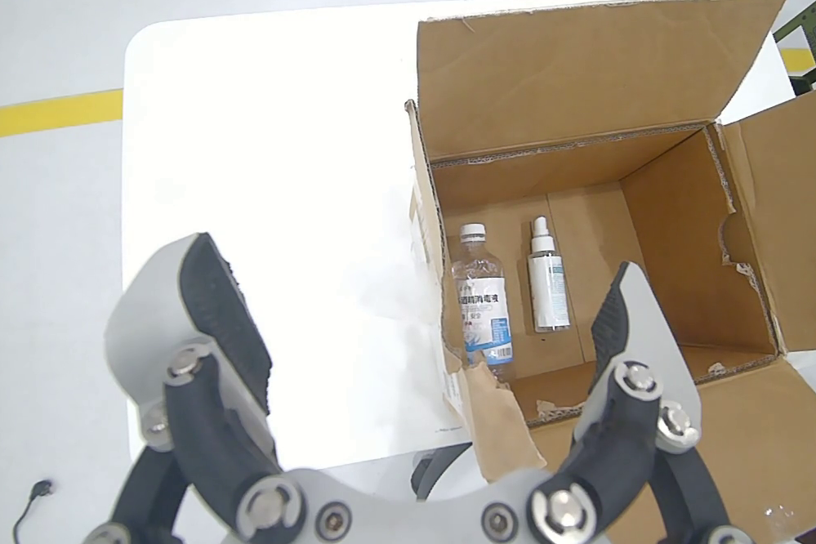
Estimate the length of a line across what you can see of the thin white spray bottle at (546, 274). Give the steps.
True size ~ 14.0 cm
Edges: (540, 216), (553, 331)
Size in pixels = sqrt((553 - 540)**2 + (331 - 216)**2) = 116 px
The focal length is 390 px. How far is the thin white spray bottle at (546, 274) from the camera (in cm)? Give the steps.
Depth = focal length * true size / size in pixels = 390 * 14.0 / 116 = 47.1 cm
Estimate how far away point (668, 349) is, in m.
0.093
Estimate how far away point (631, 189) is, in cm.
50.8
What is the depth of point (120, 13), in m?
1.180
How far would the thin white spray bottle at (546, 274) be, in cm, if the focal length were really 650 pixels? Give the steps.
Depth = focal length * true size / size in pixels = 650 * 14.0 / 116 = 78.4 cm
